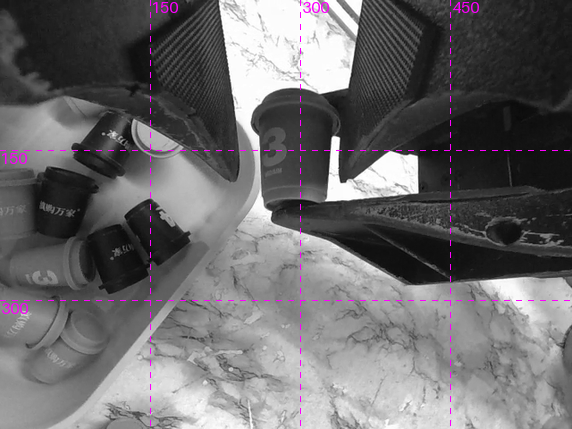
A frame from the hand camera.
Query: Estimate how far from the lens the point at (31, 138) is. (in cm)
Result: 24.3 centimetres
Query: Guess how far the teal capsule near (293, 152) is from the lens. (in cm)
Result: 12.9 centimetres
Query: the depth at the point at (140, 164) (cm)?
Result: 26.9 centimetres
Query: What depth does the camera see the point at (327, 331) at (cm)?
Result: 33.8 centimetres
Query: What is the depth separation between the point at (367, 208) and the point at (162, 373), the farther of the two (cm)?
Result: 16.2 centimetres
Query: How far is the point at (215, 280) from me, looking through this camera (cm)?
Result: 29.8 centimetres
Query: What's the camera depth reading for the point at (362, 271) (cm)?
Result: 35.0 centimetres
